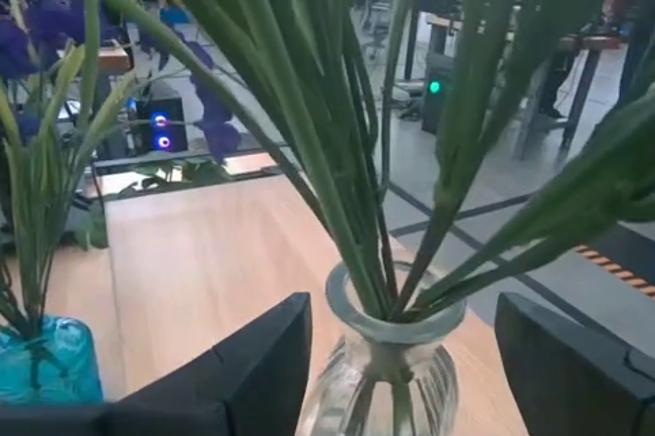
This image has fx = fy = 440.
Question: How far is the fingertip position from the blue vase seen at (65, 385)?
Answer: approx 32.1 cm

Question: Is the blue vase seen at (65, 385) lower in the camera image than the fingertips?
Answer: yes

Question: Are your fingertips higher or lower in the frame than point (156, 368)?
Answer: higher

